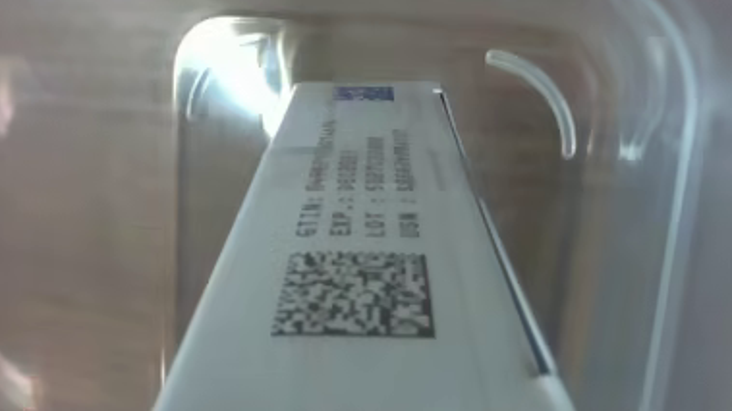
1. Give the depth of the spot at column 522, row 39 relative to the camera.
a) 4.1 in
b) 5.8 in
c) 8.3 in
b) 5.8 in
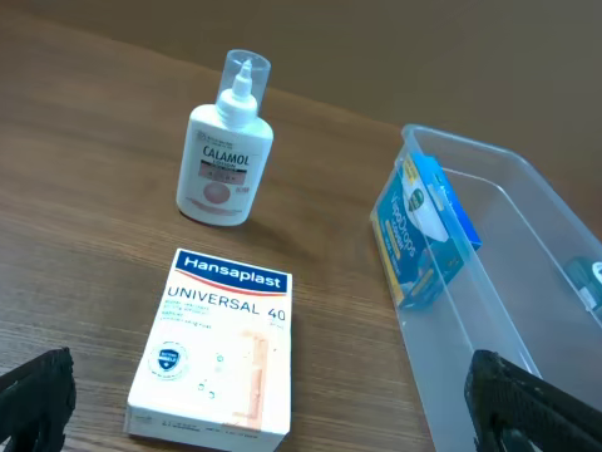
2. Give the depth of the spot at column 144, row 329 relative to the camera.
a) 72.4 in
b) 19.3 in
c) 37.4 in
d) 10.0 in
d) 10.0 in
